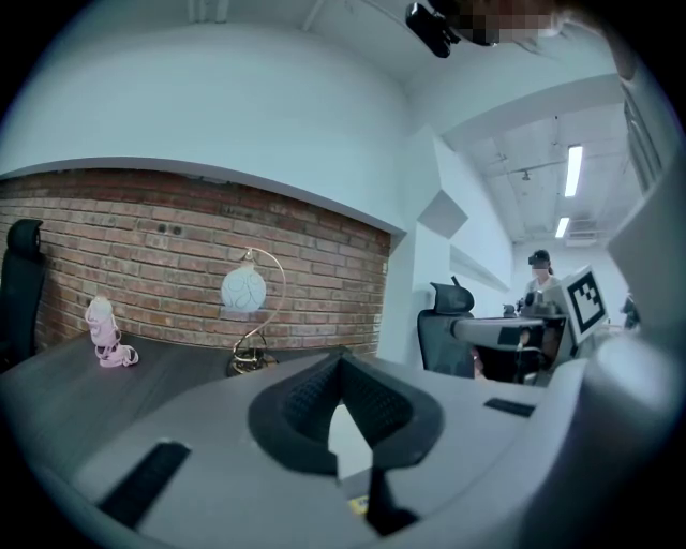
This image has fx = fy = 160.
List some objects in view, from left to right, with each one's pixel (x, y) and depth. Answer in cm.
- white globe table lamp: [243, 290]; 38.9 cm
- black office chair: [441, 353]; 66.4 cm

